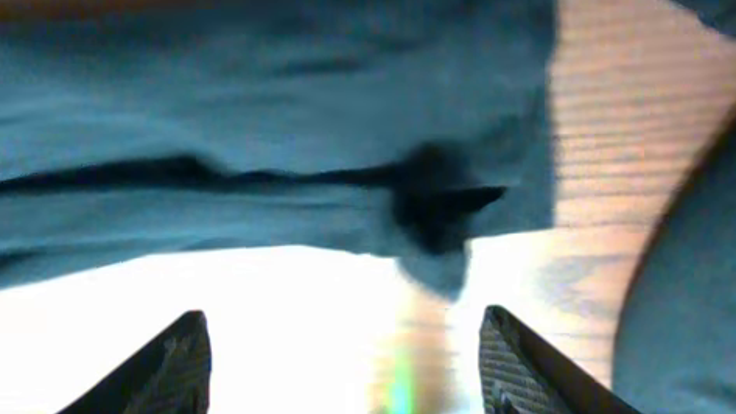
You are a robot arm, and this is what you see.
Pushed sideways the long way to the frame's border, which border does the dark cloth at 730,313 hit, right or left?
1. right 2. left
2
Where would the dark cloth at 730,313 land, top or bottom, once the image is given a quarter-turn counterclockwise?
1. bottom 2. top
2
